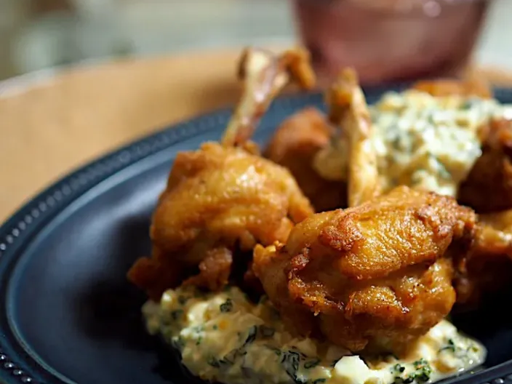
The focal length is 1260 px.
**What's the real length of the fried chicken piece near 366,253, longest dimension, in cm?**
~8.4 cm

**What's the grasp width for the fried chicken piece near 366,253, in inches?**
~2.3 in

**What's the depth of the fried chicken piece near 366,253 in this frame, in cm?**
~37.7 cm

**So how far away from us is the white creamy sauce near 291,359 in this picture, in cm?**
~38.2 cm

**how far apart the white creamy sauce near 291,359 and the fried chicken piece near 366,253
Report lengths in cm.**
~4.0 cm

